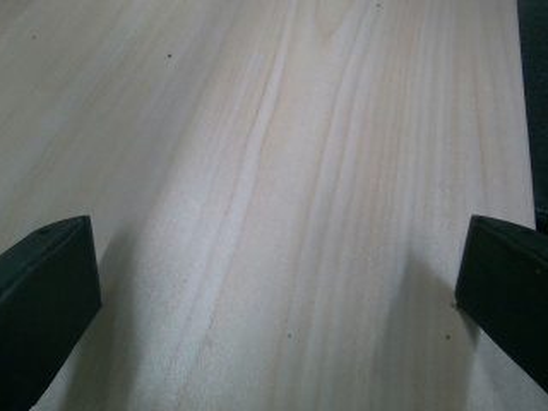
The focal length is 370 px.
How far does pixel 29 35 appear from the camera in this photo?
0.133 metres

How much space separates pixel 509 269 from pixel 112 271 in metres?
0.091

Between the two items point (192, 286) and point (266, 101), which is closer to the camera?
point (192, 286)

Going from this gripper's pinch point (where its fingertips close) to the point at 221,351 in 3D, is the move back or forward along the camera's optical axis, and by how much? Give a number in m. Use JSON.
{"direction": "back", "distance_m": 0.024}

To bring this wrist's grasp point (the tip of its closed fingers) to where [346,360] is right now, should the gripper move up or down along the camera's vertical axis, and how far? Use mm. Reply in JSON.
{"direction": "down", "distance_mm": 30}

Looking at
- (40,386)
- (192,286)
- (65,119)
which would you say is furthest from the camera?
(65,119)

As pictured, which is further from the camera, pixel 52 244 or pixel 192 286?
pixel 192 286

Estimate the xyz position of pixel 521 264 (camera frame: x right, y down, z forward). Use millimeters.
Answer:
(45, 11, 72)

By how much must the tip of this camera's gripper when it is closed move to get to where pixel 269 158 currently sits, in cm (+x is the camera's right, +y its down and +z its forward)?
(-0.1, -2.2, 0.4)

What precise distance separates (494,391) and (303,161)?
76 mm

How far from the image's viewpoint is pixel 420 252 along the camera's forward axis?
0.108m

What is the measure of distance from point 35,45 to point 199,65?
0.207 feet

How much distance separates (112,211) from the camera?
10.4 cm

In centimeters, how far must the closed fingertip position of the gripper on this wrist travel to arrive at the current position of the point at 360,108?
5.3

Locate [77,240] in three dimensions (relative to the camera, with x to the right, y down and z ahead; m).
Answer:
(-0.039, 0.007, 0.070)

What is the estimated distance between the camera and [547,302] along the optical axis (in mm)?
66

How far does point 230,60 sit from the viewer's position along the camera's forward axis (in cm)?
13.5

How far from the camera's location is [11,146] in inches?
4.34

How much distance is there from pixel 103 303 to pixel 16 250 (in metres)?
0.036

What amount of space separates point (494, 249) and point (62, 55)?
0.482 feet

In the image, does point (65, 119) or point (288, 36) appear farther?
point (288, 36)

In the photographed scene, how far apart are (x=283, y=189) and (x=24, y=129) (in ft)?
0.283

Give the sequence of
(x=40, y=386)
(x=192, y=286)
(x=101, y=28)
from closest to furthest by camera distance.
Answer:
(x=40, y=386)
(x=192, y=286)
(x=101, y=28)

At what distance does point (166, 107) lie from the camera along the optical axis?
0.123m

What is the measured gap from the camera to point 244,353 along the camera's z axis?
0.091 meters

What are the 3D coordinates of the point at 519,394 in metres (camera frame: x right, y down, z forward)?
(0.058, 0.045, 0.094)

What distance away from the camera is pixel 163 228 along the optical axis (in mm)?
103
